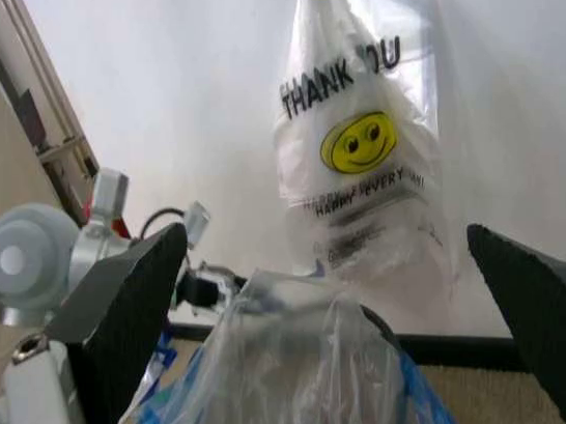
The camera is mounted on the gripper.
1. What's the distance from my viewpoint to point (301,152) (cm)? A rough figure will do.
The range from the camera to point (301,152) is 54cm.
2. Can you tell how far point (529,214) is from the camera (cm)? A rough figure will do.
Along the camera's viewing axis, point (529,214) is 44cm out.
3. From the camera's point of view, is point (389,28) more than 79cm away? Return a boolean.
false
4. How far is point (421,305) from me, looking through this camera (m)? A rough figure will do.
The camera is separated from point (421,305) by 0.54m.
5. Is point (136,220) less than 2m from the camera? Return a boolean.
true
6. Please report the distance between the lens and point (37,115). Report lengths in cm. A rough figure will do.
Relative to the camera, point (37,115) sits at a depth of 332cm.
